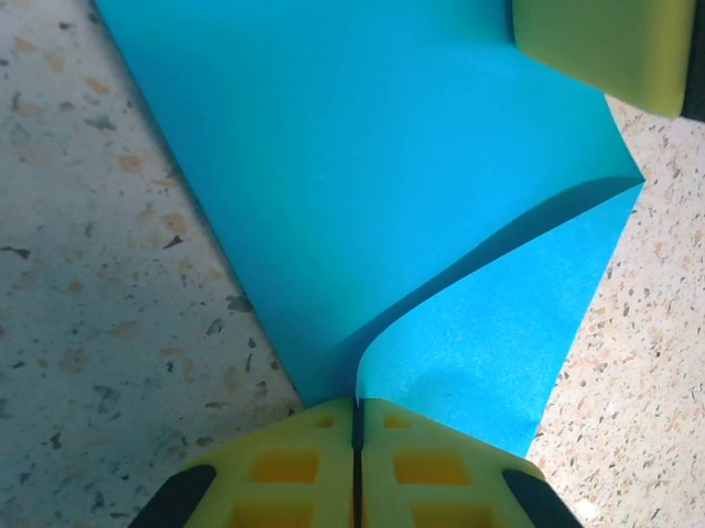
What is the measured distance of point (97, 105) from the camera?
0.208 feet

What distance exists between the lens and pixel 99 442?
0.242ft

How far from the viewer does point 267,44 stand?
0.232 ft

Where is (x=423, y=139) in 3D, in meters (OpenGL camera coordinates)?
(0.014, 0.025, -0.087)

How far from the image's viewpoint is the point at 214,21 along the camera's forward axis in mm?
67

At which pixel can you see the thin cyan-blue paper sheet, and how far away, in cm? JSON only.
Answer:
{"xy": [364, 187], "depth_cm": 8.4}

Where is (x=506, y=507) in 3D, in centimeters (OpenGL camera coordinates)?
(1.9, -3.1, -5.3)

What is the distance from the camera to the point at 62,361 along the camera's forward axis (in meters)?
0.069

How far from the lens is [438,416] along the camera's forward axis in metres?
0.105

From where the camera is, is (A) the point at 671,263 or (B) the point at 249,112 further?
(A) the point at 671,263

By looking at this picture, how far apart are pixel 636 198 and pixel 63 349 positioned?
0.454 feet

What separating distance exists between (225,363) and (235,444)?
16mm

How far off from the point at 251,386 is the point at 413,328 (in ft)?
0.121

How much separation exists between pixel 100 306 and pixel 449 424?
0.270 feet

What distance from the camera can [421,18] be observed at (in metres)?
0.081

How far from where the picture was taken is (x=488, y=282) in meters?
0.102

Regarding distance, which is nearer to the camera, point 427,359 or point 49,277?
point 49,277
